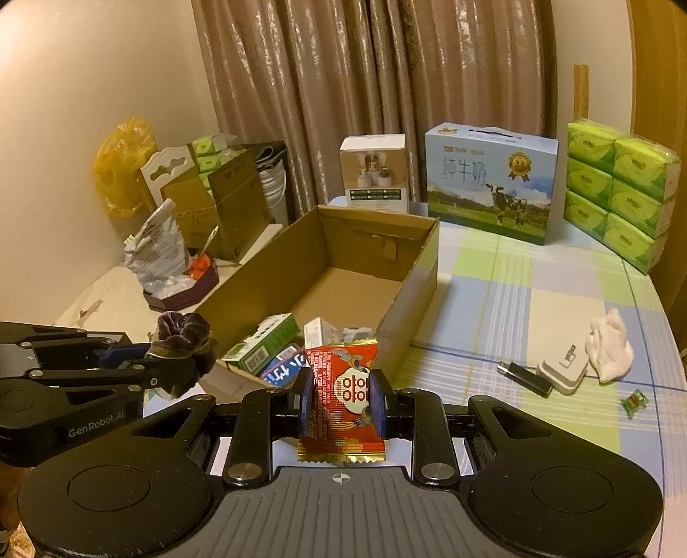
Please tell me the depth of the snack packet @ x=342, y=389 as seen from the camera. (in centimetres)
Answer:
about 13.6 centimetres
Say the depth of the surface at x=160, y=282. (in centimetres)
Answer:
about 108.7 centimetres
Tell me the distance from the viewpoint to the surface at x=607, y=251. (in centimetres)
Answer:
about 55.0 centimetres
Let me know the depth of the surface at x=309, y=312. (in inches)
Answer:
about 21.0 inches
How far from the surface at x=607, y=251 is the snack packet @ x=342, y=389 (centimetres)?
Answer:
about 72.2 centimetres
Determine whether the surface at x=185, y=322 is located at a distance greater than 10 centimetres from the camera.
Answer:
yes
